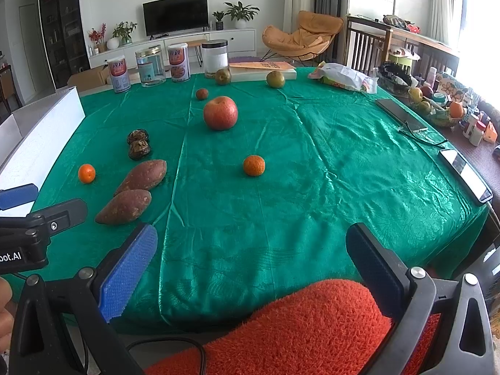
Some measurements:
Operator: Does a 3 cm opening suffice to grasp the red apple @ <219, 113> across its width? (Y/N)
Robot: N
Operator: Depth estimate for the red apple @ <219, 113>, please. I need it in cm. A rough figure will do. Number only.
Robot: 40
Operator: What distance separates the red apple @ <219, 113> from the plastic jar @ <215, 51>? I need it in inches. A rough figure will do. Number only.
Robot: 14
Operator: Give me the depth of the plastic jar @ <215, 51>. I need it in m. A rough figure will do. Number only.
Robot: 0.63
